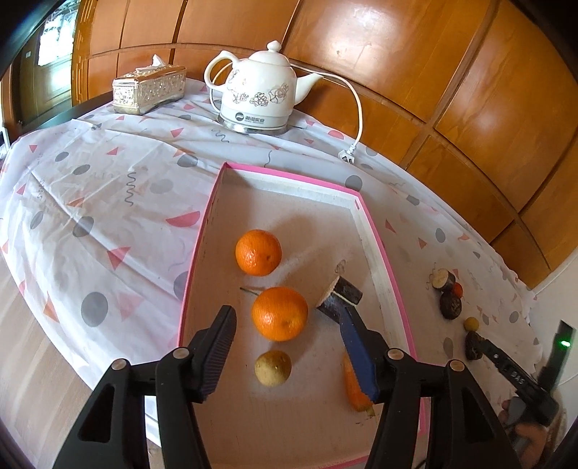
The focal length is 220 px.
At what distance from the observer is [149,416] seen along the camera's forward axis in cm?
10.6

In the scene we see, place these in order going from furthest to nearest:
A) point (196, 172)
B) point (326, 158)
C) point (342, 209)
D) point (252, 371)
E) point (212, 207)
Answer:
1. point (326, 158)
2. point (342, 209)
3. point (196, 172)
4. point (212, 207)
5. point (252, 371)

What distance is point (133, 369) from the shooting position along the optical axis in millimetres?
63

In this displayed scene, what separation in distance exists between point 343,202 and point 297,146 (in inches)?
5.55

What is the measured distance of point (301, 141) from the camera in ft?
1.367

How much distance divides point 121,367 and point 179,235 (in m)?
0.161

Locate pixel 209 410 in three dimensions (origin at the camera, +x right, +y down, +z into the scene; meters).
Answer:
(-0.054, 0.111, 0.118)

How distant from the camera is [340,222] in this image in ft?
0.922

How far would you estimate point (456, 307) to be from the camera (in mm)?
244

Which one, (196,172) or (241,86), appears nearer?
(196,172)

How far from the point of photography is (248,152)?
31.5cm

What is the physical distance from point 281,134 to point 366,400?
1.527 feet

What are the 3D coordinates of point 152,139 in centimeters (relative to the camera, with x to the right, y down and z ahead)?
(-22.0, -18.2, 27.9)

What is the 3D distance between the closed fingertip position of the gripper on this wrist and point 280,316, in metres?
0.018

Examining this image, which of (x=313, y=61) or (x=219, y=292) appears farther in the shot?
(x=313, y=61)

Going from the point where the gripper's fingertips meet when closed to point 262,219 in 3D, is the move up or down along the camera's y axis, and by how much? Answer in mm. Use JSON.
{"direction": "up", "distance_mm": 70}

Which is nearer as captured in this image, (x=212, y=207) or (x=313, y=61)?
(x=212, y=207)

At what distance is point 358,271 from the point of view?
241mm

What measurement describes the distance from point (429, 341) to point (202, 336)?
0.258m

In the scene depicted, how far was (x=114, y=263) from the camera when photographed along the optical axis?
0.159 metres

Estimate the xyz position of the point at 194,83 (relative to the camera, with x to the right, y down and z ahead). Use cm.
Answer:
(-27.3, -49.1, 46.9)

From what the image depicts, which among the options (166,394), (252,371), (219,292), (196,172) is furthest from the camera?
(196,172)

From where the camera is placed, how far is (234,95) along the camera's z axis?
1.080 ft

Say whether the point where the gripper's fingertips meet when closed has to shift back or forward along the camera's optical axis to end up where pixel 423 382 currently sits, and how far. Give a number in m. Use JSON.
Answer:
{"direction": "back", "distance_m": 0.071}

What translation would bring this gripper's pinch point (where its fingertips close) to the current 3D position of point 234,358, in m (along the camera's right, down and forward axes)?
(-0.039, 0.045, 0.018)

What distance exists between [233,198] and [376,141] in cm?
39.6

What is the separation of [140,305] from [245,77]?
1.290 ft
